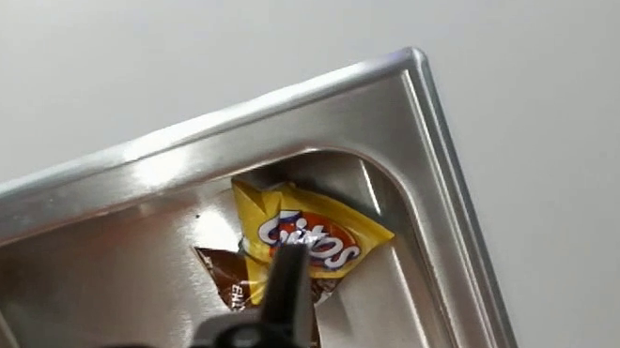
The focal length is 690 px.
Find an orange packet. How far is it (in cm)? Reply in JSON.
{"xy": [335, 219], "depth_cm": 43.4}
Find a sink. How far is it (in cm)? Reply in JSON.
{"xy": [195, 130], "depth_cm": 38.0}
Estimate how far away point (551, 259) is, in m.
0.373
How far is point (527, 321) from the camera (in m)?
0.387
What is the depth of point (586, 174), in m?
0.356
